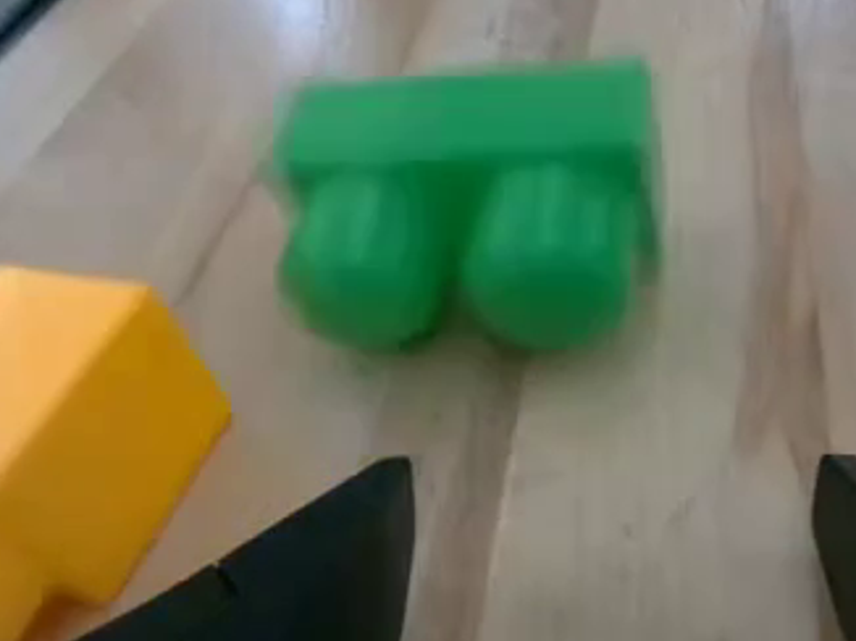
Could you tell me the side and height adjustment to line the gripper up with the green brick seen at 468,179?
0.020m to the left, 0.032m up.

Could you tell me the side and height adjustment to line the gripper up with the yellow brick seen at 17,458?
0.076m to the left, 0.004m up.

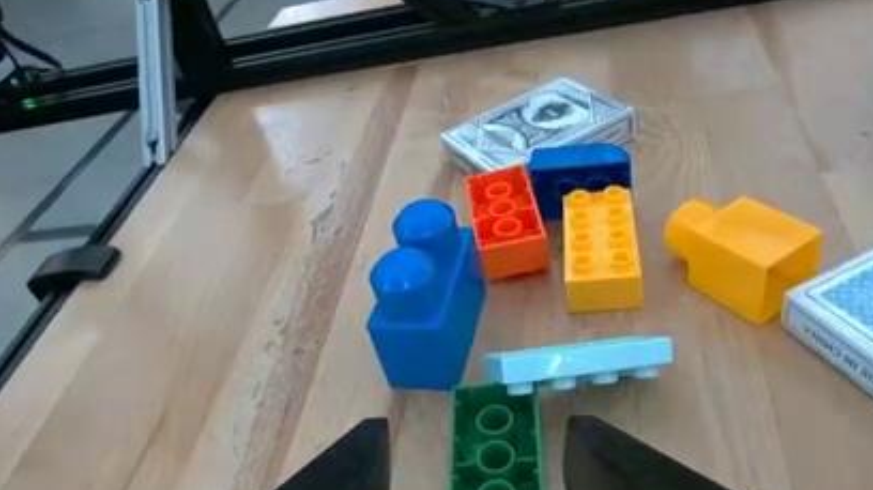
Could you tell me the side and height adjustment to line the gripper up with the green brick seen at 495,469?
0.020m to the right, 0.078m down.

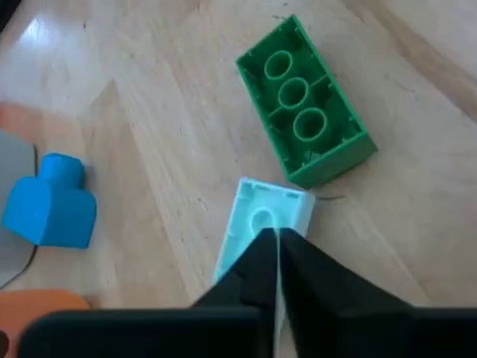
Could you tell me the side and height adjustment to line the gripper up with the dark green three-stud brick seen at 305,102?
0.013m to the right, 0.042m up.

